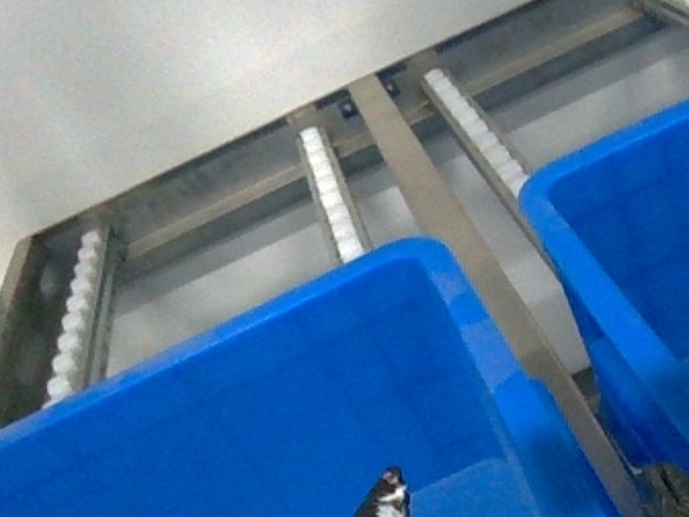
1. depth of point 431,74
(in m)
1.011 metres
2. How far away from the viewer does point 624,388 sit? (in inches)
12.1 inches
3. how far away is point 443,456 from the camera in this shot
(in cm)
46.5 centimetres
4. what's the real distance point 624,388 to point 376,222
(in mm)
778 millimetres
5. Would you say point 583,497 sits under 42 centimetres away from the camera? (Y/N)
Y
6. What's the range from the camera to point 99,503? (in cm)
44.4 centimetres
